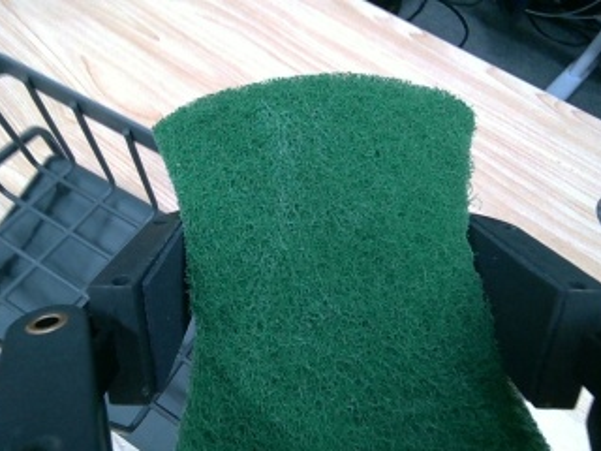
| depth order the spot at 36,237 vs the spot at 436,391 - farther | The spot at 36,237. |
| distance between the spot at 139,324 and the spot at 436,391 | 5.4 centimetres. |
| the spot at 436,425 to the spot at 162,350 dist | 5.1 centimetres. |
